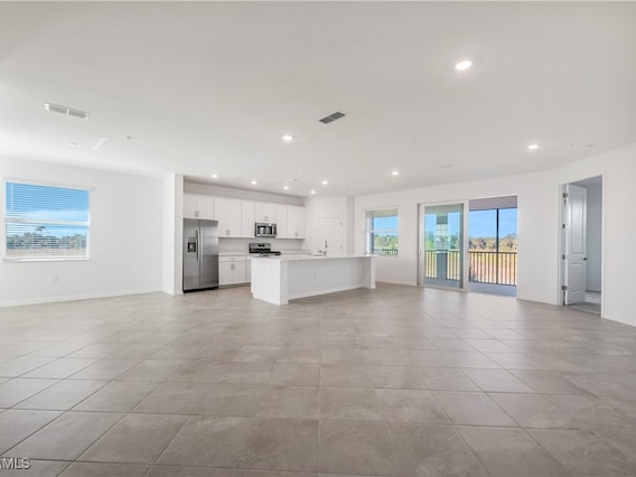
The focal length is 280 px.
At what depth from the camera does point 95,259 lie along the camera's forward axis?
5.80 metres

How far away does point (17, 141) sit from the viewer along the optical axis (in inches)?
160

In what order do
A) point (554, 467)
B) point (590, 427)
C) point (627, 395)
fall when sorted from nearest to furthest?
point (554, 467), point (590, 427), point (627, 395)

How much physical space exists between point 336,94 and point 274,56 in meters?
0.76

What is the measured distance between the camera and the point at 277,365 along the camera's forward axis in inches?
105

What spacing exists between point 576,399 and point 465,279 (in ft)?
16.8

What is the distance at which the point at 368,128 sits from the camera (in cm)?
356

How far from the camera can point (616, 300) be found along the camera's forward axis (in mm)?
4456

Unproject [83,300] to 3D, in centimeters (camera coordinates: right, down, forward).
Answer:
(-476, 126, 549)

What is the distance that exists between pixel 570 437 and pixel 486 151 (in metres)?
4.00

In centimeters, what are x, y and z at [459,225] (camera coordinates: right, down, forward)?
(356, -33, 711)

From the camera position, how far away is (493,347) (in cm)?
322

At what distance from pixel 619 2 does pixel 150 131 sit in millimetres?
4535

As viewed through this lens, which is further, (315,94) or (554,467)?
(315,94)

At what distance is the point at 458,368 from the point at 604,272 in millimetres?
3976

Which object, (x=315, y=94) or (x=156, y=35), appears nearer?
(x=156, y=35)

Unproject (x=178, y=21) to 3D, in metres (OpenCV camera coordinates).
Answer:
(-0.92, -1.43, 1.81)

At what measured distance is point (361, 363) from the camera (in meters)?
2.74

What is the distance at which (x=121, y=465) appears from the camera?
4.76ft

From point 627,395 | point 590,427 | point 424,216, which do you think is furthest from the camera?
point 424,216

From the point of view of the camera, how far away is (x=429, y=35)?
76.2 inches

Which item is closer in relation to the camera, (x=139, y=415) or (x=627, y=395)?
(x=139, y=415)

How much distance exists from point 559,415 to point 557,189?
5.20 metres
